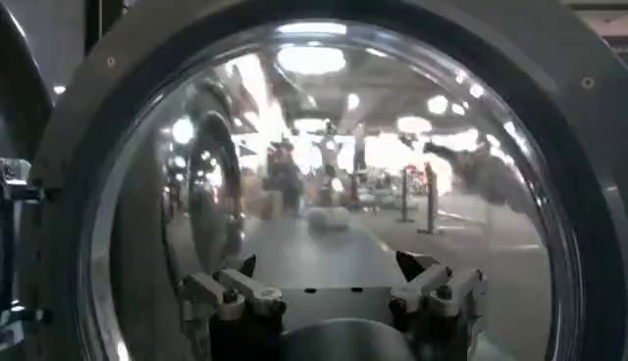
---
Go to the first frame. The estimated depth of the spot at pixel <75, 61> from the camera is three hundred fifty-five millimetres.
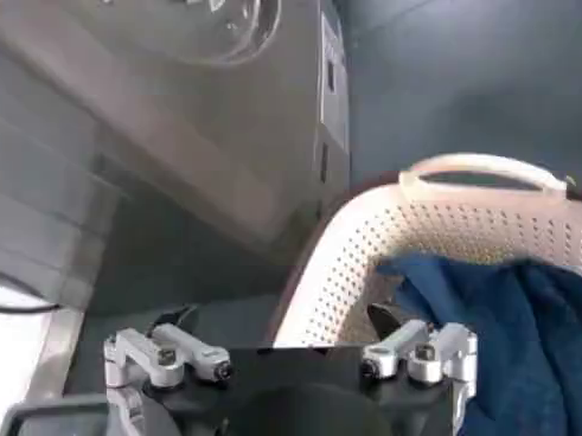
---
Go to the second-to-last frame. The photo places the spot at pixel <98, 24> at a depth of three hundred eighty-two millimetres.
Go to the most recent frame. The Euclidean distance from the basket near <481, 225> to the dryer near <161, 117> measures three hundred thirty-three millimetres.
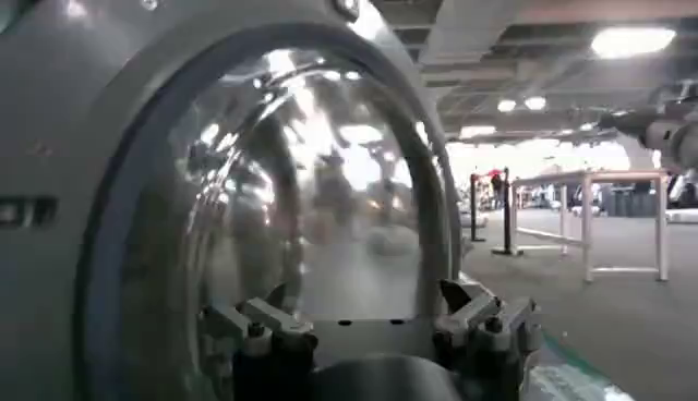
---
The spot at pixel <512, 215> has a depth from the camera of three thousand five hundred ninety-four millimetres.
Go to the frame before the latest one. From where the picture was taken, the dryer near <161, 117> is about three hundred seventy millimetres away.
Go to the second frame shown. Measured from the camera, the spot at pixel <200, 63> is four hundred twenty-two millimetres away.
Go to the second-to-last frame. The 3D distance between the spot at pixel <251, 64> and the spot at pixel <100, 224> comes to two hundred eighty millimetres.
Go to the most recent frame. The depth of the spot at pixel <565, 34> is five thousand nine hundred seventy-one millimetres.
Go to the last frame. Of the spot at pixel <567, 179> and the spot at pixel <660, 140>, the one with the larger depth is the spot at pixel <567, 179>.
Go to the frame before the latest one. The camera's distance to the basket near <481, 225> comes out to four hundred two millimetres.
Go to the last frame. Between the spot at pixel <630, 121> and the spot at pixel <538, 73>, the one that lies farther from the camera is the spot at pixel <538, 73>.
